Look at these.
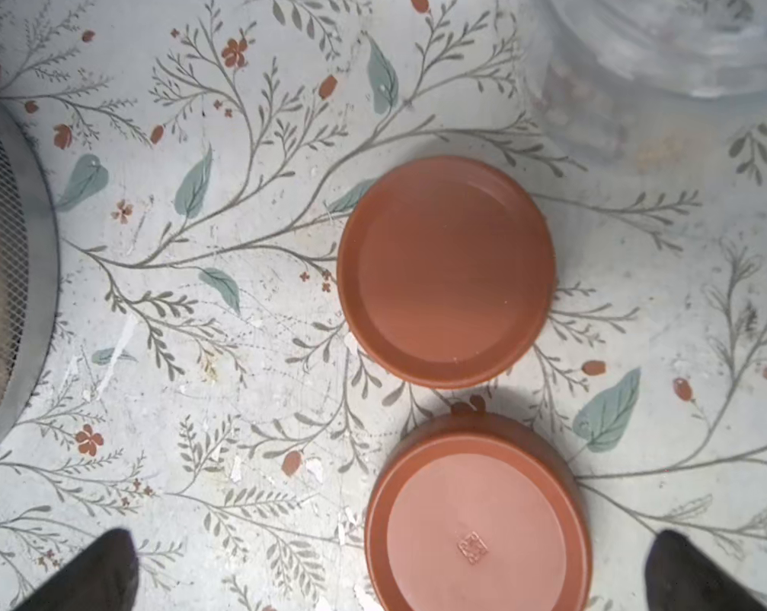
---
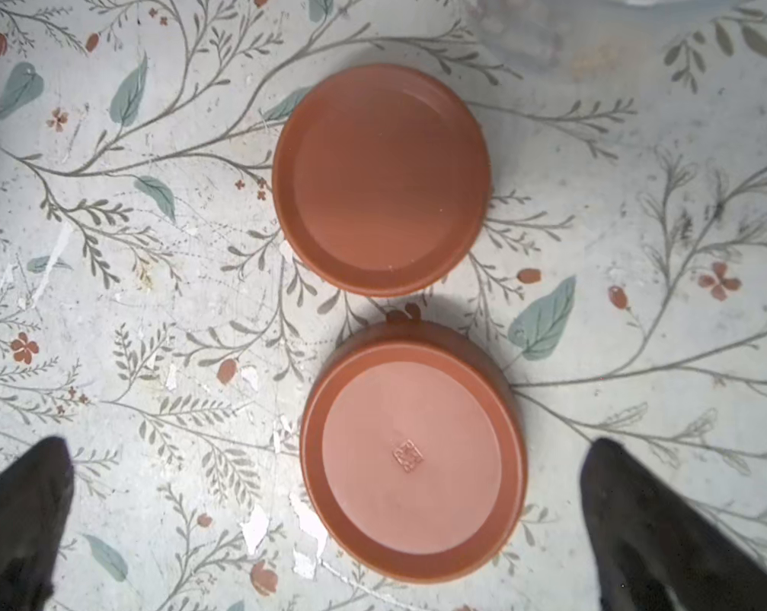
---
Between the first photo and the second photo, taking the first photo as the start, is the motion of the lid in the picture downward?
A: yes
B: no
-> B: no
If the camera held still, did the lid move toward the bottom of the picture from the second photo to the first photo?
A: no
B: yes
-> B: yes
